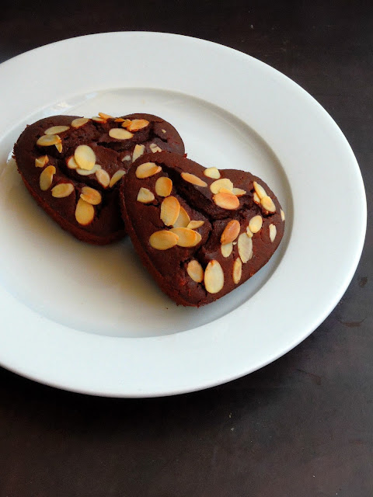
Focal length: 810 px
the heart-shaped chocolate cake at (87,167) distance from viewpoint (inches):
16.1
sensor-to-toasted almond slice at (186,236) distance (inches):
15.2
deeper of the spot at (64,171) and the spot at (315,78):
spot at (315,78)
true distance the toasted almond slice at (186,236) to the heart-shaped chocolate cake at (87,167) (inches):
2.6
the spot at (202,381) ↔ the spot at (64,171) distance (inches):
5.1
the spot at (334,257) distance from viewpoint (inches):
16.0
